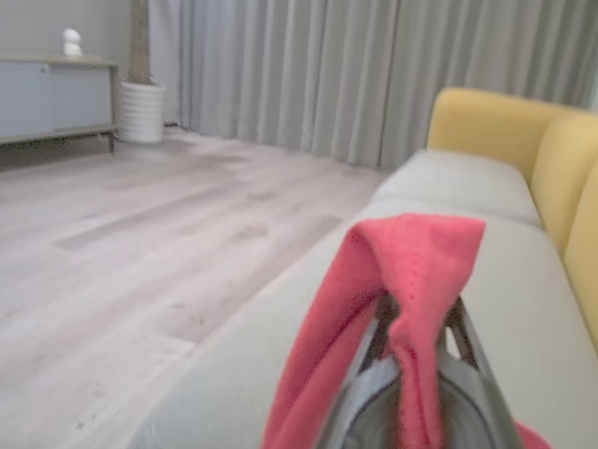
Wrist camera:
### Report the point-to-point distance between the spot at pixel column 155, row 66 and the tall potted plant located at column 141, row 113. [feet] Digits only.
2.0

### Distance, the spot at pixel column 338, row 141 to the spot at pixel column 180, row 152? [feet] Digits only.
3.5

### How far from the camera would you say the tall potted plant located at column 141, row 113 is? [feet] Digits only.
10.7

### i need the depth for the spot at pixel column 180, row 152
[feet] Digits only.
10.9

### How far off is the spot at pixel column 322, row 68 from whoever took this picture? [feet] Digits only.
11.7

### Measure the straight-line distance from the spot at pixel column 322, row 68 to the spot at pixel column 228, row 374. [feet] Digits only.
10.7

